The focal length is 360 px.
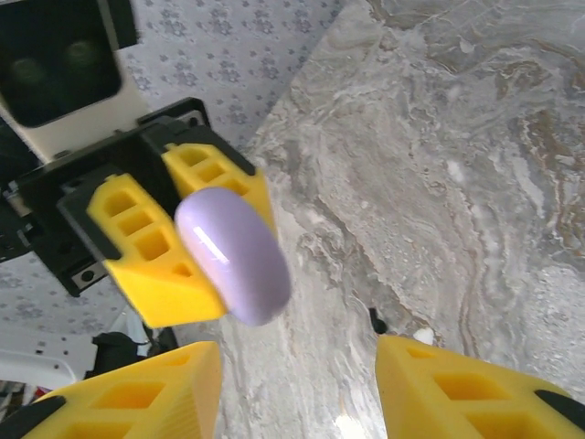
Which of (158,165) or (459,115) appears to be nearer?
(158,165)

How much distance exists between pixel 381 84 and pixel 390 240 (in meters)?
0.26

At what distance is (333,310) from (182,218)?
335 millimetres

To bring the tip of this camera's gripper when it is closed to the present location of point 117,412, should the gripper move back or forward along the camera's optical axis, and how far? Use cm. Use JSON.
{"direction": "back", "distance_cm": 3.4}

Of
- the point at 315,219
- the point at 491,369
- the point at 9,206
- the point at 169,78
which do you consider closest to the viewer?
the point at 491,369

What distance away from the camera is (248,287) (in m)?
0.10

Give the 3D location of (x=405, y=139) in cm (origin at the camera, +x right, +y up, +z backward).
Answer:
(14.2, 10.2, -45.3)

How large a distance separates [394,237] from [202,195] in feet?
1.07

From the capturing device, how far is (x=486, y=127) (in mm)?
382

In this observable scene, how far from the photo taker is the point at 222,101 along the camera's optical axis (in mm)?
727

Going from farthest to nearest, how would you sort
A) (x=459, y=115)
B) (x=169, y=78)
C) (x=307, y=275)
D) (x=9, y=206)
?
(x=169, y=78) → (x=307, y=275) → (x=459, y=115) → (x=9, y=206)

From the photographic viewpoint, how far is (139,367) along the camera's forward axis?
0.07 meters

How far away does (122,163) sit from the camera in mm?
154

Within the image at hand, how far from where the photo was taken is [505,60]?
1.310 feet

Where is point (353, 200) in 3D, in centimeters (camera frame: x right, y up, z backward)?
(7.8, 2.5, -47.1)

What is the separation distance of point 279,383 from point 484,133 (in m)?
0.37

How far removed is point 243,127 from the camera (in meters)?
0.77

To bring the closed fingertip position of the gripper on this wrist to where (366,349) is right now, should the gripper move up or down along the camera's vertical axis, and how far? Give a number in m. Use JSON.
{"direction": "down", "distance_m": 0.100}

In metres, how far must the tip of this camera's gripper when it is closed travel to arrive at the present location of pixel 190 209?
0.05

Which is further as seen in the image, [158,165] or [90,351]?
[90,351]

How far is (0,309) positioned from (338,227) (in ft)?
2.28

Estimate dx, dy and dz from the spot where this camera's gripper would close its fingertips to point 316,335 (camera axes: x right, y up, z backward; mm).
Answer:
(26, -101, -329)

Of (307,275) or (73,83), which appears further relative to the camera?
(307,275)

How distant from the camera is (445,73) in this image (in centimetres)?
45.2

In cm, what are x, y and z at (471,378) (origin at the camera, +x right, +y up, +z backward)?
(3.5, -3.1, -7.0)

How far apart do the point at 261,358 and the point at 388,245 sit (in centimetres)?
22.1

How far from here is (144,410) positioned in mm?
60
